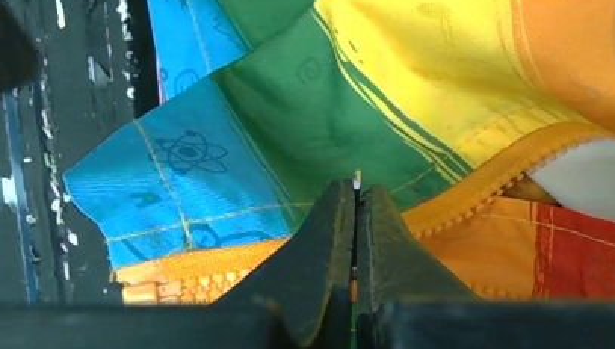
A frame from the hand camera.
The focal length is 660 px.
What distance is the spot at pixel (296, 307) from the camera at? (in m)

0.080

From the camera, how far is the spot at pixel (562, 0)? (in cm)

11.9

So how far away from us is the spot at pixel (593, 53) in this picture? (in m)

0.116

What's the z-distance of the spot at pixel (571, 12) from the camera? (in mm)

118

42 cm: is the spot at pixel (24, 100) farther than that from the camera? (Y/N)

N

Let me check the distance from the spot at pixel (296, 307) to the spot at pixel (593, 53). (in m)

0.076

